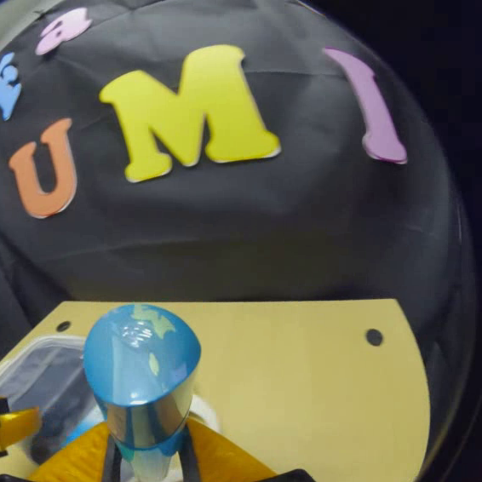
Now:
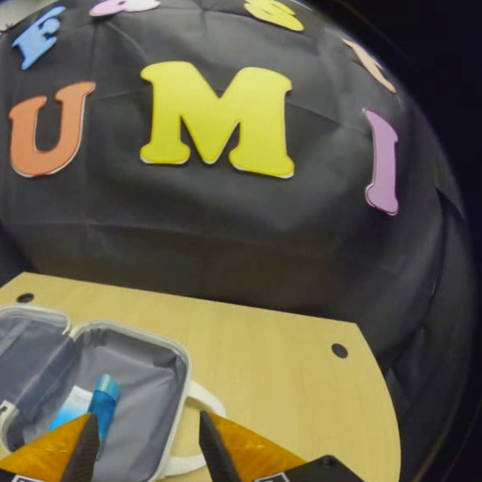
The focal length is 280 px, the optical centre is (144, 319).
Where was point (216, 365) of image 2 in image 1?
[233, 373]
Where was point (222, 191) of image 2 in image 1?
[213, 189]
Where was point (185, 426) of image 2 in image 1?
hidden
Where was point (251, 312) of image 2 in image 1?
[277, 308]
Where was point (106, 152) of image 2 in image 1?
[99, 182]
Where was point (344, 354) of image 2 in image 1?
[379, 341]
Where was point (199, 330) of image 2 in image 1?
[218, 337]
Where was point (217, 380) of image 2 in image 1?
[229, 389]
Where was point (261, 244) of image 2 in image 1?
[269, 235]
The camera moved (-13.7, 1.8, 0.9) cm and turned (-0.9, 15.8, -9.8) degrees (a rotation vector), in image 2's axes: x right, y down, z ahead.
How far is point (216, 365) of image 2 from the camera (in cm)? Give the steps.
In image 1: (233, 373)
Lens distortion: too large to triangulate
Estimated depth ≈ 54.0 cm
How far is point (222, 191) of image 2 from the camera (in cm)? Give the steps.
In image 1: (213, 189)
Lens distortion: too large to triangulate
Estimated depth ≈ 59.7 cm
